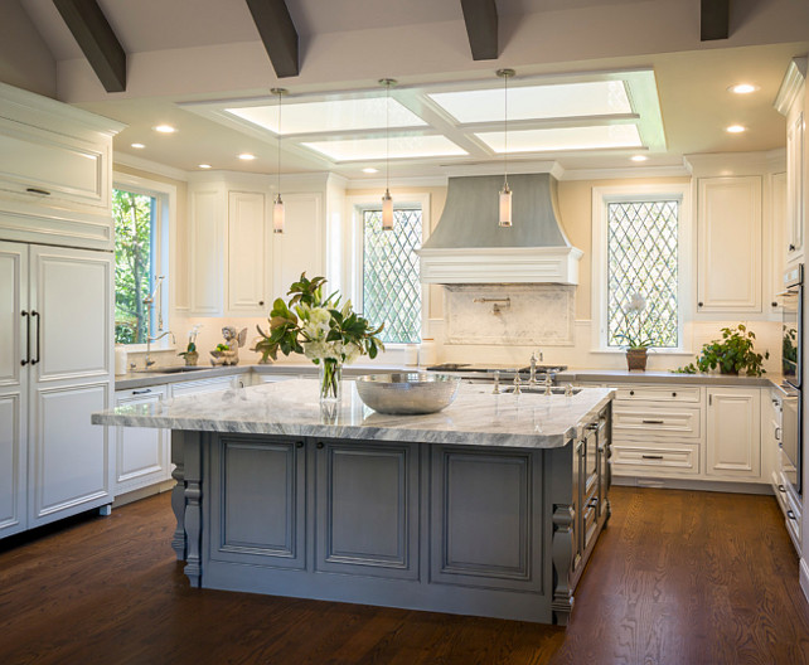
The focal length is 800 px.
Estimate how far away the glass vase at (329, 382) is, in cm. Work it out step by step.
Edges: (331, 358), (331, 401)
True span ≈ 20.1 cm
Apparent span = 401 − 358 = 43 px
Depth = focal length × true span / apparent span = 800 × 20.1 / 43 = 374.0 cm
